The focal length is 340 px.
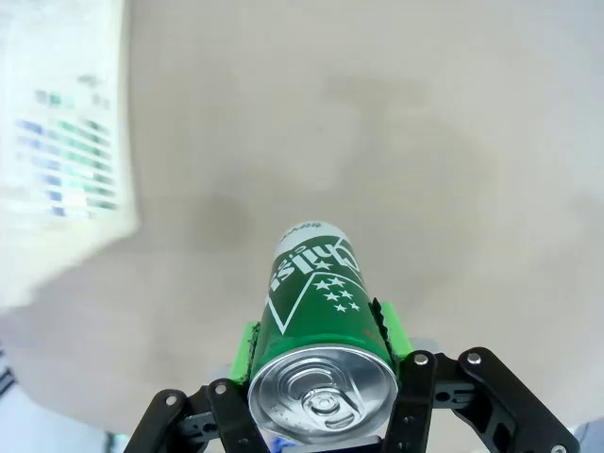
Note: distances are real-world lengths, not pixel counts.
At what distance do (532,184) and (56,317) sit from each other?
23.95 inches

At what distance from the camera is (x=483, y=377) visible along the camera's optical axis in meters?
0.09

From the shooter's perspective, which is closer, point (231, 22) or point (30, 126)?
point (231, 22)

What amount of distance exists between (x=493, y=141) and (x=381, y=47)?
0.429 ft

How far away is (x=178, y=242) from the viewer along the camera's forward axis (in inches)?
13.04

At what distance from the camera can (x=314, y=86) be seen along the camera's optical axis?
0.897 feet

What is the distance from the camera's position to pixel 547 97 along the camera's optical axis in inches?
9.86

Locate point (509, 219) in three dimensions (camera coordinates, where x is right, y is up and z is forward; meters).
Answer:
(0.202, 0.014, 0.292)

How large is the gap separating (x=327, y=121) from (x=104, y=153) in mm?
227

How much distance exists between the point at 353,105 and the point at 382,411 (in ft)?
0.80

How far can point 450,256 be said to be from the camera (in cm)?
30.9

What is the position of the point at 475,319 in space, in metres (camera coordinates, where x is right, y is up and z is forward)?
(0.185, -0.092, 0.328)

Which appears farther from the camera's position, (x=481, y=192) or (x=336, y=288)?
(x=481, y=192)

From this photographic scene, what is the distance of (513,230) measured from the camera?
0.29 m

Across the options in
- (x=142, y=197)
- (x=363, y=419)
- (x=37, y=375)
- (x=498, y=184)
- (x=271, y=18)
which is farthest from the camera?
(x=37, y=375)

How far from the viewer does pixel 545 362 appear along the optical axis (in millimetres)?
337

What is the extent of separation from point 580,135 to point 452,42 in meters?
0.17

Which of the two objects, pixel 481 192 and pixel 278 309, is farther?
pixel 481 192

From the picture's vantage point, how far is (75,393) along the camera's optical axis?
432 millimetres

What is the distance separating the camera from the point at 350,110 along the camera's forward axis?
278 mm

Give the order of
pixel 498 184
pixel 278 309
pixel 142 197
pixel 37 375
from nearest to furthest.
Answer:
pixel 278 309 → pixel 498 184 → pixel 142 197 → pixel 37 375

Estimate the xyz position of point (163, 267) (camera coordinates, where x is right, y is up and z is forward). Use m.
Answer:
(-0.147, -0.036, 0.342)

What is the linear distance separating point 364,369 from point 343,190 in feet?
0.72
